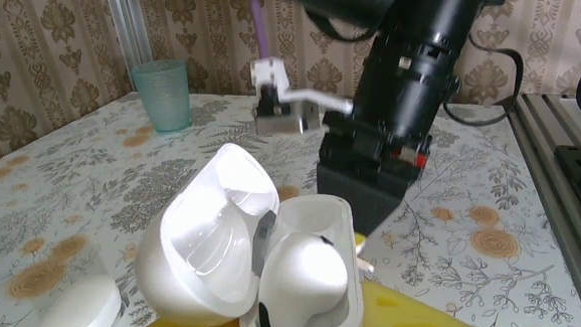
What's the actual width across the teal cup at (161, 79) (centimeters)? Approx. 6.6 cm.
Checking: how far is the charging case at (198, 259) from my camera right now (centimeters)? Approx. 6.5 cm.
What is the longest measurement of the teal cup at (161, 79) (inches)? Approx. 4.6 in.
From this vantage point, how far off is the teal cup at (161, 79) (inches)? Approx. 22.1 in.
